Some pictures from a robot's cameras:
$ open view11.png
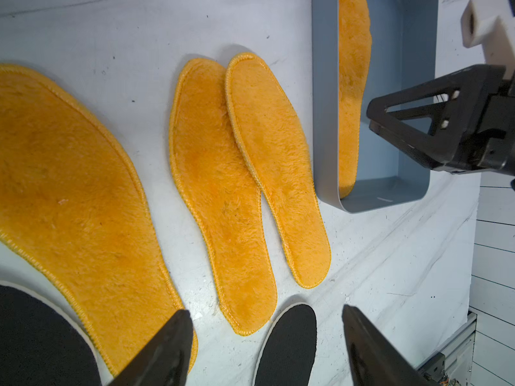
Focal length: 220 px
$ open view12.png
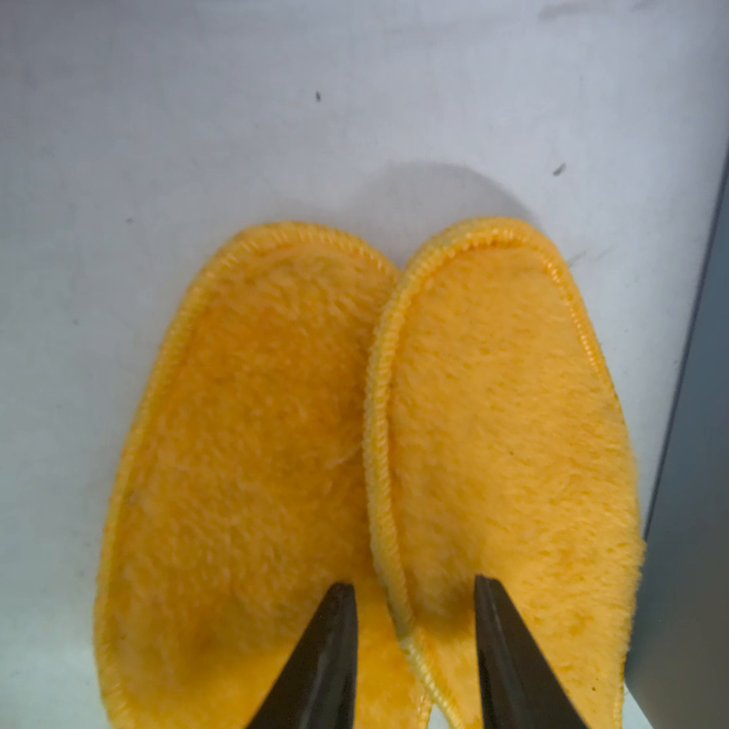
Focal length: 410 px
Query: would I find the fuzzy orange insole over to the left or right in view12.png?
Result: right
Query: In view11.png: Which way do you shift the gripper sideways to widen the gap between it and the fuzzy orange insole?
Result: right
